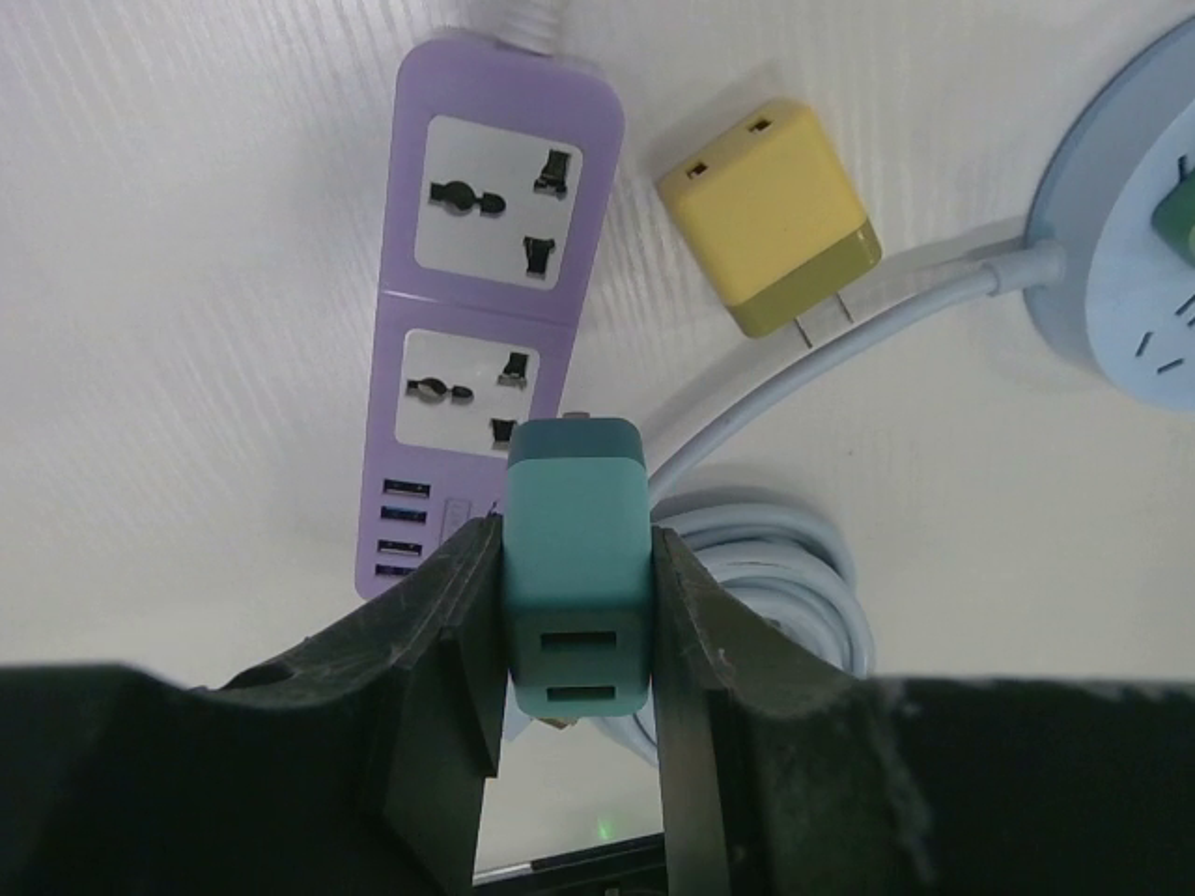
**With the teal boxy plastic charger plug seen at (x=579, y=514) as the fixed target, is the flat purple plastic power strip seen at (x=490, y=243) moved down or up in the image?**
Down

**Would a 4 centimeters gap between the fingers be too small for the teal boxy plastic charger plug seen at (x=579, y=514)? Reply YES or NO.**
NO

